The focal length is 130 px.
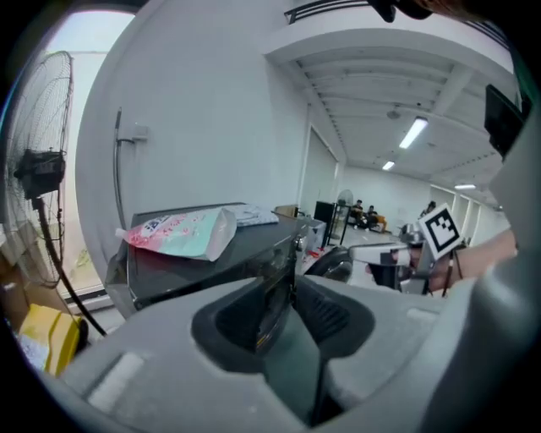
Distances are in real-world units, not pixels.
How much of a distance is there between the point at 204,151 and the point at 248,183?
0.493 metres

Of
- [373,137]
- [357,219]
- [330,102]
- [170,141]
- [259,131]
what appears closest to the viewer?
[170,141]

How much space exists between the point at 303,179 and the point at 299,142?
0.579 meters

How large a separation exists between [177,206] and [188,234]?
0.722 metres

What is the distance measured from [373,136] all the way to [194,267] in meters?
3.940

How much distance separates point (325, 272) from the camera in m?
0.598

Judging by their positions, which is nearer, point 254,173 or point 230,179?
point 230,179

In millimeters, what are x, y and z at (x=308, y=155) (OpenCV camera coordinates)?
(637, -1206, 2439)

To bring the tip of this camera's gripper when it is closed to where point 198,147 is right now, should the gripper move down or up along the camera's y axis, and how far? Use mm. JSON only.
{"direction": "up", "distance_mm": 505}

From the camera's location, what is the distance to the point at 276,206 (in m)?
1.657

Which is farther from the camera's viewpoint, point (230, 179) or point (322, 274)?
point (230, 179)

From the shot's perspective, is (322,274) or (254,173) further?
(254,173)

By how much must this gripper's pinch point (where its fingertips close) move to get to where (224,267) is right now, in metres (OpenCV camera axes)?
(-0.109, 0.048, 0.111)

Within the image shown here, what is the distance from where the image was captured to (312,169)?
2.727 metres

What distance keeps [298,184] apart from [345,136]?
2473mm

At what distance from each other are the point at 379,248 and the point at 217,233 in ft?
0.980

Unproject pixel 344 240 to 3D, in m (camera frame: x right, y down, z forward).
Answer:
(1.934, 0.772, 3.427)

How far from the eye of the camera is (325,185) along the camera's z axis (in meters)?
3.820

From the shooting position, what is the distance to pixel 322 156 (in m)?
3.100

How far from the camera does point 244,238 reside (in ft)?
1.125

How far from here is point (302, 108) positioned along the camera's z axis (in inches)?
61.22

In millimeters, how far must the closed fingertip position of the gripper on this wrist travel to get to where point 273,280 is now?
304

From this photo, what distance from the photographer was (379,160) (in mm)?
3811

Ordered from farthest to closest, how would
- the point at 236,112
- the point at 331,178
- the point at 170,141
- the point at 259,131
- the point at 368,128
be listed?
the point at 331,178
the point at 368,128
the point at 259,131
the point at 236,112
the point at 170,141

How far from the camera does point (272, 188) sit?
1497 mm

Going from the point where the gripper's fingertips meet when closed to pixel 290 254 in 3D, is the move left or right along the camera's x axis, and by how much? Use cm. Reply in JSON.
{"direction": "right", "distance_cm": 3.6}

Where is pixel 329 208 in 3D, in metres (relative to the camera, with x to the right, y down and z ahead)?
(1.051, -0.115, 2.503)
